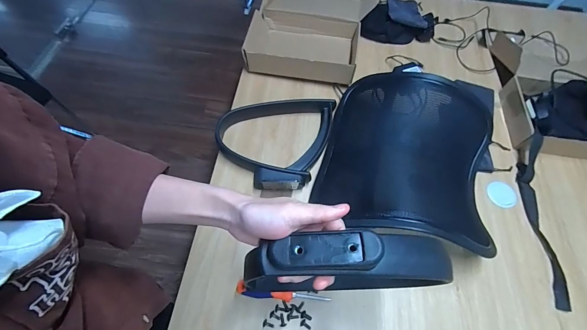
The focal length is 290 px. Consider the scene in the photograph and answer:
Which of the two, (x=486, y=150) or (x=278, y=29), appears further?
(x=278, y=29)

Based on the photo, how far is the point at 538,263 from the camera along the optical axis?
643 mm

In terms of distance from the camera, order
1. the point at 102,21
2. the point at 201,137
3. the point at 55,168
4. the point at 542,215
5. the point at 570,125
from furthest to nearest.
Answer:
the point at 102,21 → the point at 201,137 → the point at 570,125 → the point at 542,215 → the point at 55,168

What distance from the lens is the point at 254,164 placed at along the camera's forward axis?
693 millimetres

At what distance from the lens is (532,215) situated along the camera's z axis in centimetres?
69.4

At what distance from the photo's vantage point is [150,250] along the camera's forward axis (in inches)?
53.93

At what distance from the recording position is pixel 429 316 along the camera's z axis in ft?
1.923

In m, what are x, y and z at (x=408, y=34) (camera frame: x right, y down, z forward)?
(0.384, -0.436, 0.979)

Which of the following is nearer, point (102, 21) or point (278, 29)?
point (278, 29)

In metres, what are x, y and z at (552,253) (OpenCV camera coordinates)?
(0.578, 0.196, 0.653)

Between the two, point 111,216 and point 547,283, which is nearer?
point 111,216

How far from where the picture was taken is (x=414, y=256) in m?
0.330

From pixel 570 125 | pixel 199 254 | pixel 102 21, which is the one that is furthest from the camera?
pixel 102 21

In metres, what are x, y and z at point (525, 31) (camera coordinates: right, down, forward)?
(0.793, -0.456, 1.000)

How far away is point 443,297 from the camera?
598 millimetres

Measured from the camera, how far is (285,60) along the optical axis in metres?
0.821

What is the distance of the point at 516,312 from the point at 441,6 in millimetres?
963

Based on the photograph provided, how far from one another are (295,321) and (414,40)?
92.1 cm

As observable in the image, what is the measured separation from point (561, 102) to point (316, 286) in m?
0.940

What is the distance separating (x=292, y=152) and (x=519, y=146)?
0.602m

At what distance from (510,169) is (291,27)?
768mm

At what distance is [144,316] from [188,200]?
28.1 centimetres

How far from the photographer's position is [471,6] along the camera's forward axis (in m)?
1.066
